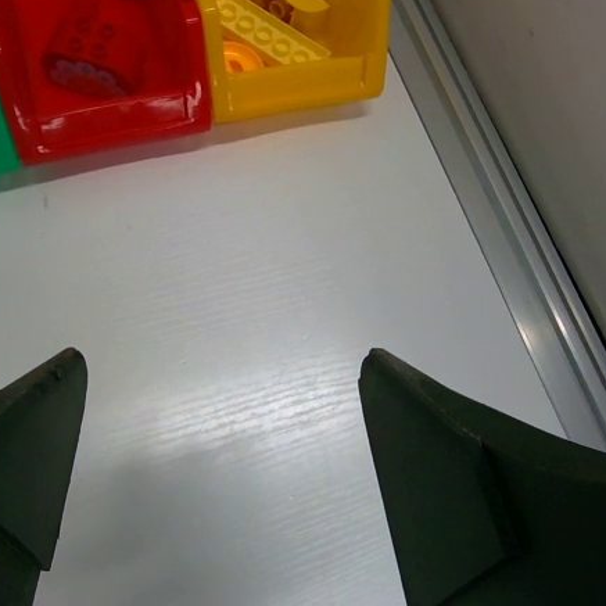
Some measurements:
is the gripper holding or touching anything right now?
no, nothing between the fingers
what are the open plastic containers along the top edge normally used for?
sorting and storing small parts
Would you say the red brick at (92, 45) is left or right of the gripper?
left
How far in the gripper's pointing direction does the red brick at (92, 45) lie beyond the fingertips (cm)? A rough figure will do.
26 centimeters
The red bin at (92, 114): nearer than 10 centimeters to the end effector's fingertips? Write 1 for yes and 0 for no.
0
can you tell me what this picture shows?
a gripper's two dark fingers are over a mostly bare whitish table, with red and yellow bins of toy-style plastic pieces at the top, a bit of green at the left edge and a metal rail on the right.
